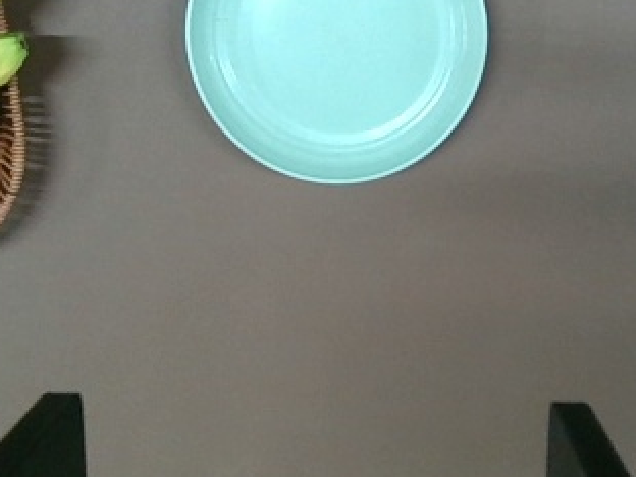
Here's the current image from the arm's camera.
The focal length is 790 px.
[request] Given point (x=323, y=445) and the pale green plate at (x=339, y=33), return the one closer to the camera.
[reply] the pale green plate at (x=339, y=33)
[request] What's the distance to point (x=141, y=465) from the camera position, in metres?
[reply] Maybe 0.664 metres.
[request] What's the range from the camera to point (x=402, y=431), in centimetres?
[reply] The camera is 63.7 centimetres from point (x=402, y=431).
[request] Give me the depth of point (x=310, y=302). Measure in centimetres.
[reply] It's roughly 60.3 centimetres from the lens.
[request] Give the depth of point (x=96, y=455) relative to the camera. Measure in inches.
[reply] 26.1 inches, roughly.
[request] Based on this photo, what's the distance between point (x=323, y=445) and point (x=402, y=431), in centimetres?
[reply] It comes to 6.4 centimetres.
